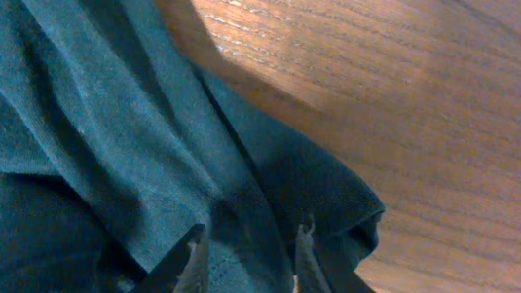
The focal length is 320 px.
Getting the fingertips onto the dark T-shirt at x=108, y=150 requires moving 4.4 centimetres to the left, 2.6 centimetres up and 1.4 centimetres forward.
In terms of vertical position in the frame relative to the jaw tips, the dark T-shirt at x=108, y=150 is further up.
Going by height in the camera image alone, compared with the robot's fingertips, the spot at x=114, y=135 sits higher.
